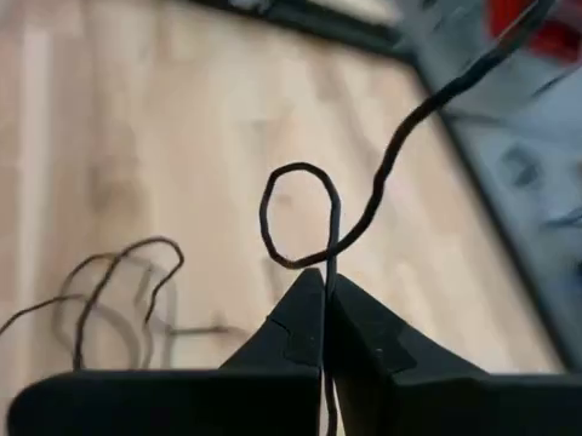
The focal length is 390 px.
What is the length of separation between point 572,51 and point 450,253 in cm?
343.8

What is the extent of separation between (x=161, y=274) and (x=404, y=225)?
0.280 m

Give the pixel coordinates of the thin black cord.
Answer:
[311,211]

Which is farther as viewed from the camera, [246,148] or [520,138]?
[520,138]

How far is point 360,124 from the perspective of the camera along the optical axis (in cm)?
50.9

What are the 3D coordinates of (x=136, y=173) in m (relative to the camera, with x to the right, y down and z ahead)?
(-0.127, -0.036, 0.322)

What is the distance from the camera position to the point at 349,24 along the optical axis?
601 millimetres

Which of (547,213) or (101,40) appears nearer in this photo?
(101,40)

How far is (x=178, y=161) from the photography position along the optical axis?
347 mm

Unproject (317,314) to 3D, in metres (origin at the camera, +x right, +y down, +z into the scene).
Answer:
(0.005, 0.019, 0.077)

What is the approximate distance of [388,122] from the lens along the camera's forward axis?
0.542 meters

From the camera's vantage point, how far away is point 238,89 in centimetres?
43.0

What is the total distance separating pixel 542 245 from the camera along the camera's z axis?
214.2 centimetres

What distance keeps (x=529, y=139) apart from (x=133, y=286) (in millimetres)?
3110

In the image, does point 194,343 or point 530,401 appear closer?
point 530,401

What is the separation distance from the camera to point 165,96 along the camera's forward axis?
1.229 ft

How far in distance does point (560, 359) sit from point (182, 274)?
456 millimetres

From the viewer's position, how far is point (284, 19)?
51.6 centimetres
